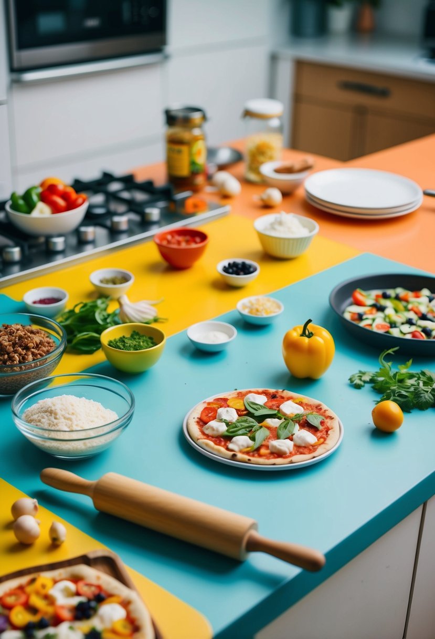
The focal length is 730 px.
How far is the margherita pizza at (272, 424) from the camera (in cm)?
121.6
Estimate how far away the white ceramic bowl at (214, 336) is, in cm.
153.1
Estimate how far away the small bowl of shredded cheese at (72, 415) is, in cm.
116.8
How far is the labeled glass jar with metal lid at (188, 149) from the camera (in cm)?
223.8
